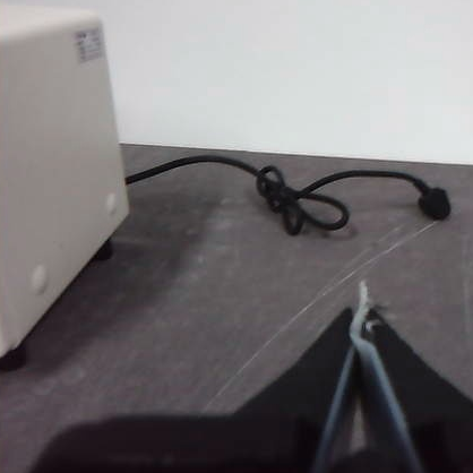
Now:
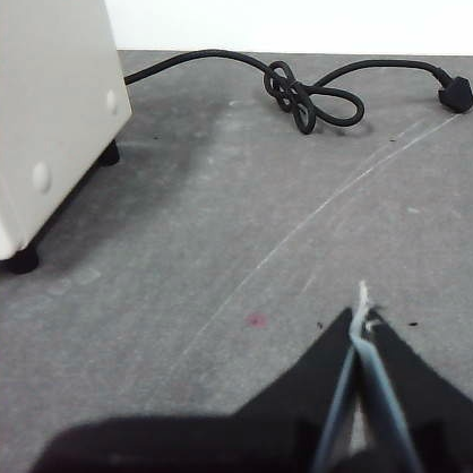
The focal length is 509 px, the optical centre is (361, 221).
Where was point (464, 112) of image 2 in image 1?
[442, 219]
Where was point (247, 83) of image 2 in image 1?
[239, 182]
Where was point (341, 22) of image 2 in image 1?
[331, 129]
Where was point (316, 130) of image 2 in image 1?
[303, 231]
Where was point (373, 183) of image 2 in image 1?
[355, 288]
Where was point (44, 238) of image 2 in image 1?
[33, 335]
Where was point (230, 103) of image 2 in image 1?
[222, 201]
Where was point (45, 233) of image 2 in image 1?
[34, 329]
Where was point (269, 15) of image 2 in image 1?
[265, 120]
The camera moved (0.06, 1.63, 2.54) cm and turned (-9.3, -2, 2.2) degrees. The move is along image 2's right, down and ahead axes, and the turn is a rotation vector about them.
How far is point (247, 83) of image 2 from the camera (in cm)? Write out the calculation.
Match in image 1: (239, 182)
Lens distortion: small
Without the rotation = (239, 182) rotated by (9.3, 2, -2.2) degrees = (252, 102)
Shift in y = 102 - 83 = 19 px
Pixels from centre = 102 - 221 = -119 px
Depth = (focal length * move down - pixels from centre * move ahead) / shift = (509 * 1.63 - (-119) * 2.54) / 19 = (829.67 - (-302.26)) / 19 = 1131.93 / 19 = 59.6 cm
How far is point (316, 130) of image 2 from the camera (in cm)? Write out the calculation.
Match in image 1: (303, 231)
Lens distortion: small
Without the rotation = (303, 231) rotated by (9.3, 2, -2.2) degrees = (319, 150)
Shift in y = 150 - 130 = 20 px
Pixels from centre = 150 - 221 = -71 px
Depth = (focal length * move down - pixels from centre * move ahead) / shift = (509 * 1.63 - (-71) * 2.54) / 20 = (829.67 - (-180.34)) / 20 = 1010.01 / 20 = 50.5 cm
